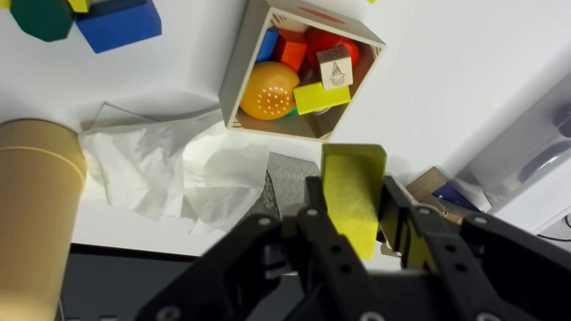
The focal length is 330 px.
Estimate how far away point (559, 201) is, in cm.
52.2
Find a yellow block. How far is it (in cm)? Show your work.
Pixel: (316, 99)
Endpoints: (295, 101), (348, 89)
Span in pixels = √((348 − 295)² + (101 − 89)²) = 54 px
Physical span ≈ 5.9 cm
Depth = focal length × physical span / span in pixels = 330 × 5.9 / 54 = 36.1 cm
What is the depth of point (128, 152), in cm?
34.9
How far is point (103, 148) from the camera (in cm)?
34.6
